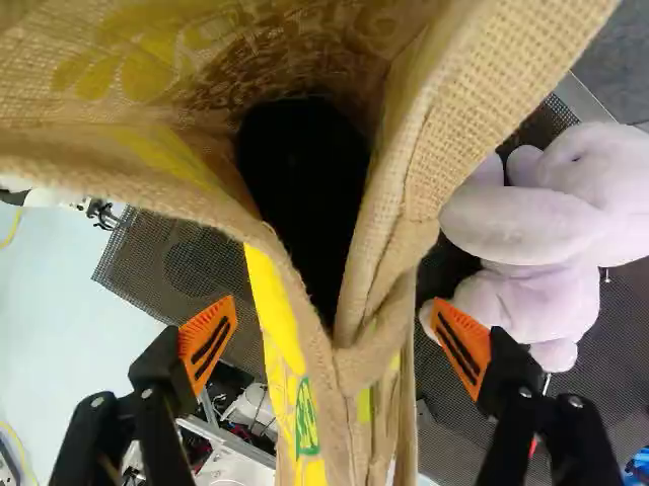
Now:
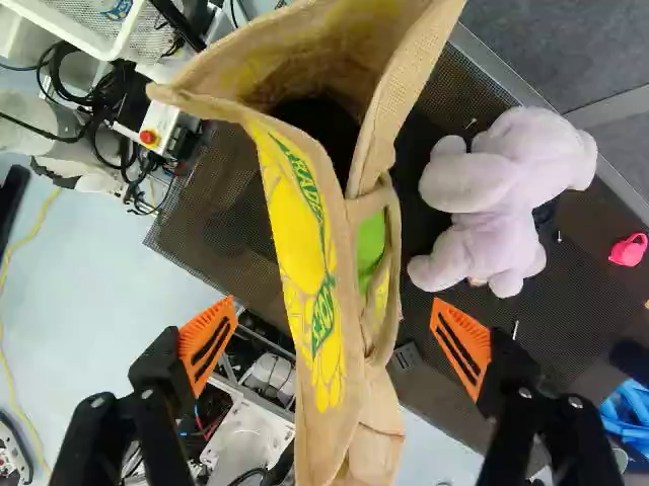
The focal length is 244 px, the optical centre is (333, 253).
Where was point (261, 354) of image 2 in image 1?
[247, 385]
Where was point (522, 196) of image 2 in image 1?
[597, 253]
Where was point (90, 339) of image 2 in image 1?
[70, 353]
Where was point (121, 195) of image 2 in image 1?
[84, 208]
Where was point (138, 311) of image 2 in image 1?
[119, 324]
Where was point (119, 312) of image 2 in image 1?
[99, 325]
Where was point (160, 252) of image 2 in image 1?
[113, 290]
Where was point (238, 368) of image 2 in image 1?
[223, 398]
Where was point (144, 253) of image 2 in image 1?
hidden
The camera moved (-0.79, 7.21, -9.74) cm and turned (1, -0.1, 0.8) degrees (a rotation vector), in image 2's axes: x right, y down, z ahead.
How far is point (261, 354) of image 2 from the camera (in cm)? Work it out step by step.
In image 1: (247, 385)
Lens distortion: small
With the camera's turn undone = (247, 385) rotated by (-1, 0.1, -0.8) degrees = (249, 392)
Shift in y = 392 - 354 = 38 px
Pixels from centre = 392 - 253 = 139 px
Depth = (focal length * move down - pixels from centre * move ahead) / shift = (244 * 7.21 - 139 * (-9.74)) / 38 = (1759.24 - (-1353.86)) / 38 = 3113.1 / 38 = 81.9 cm
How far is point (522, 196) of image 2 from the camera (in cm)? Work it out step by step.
In image 1: (597, 253)
Lens distortion: too large to triangulate
Estimated depth: about 29.8 cm
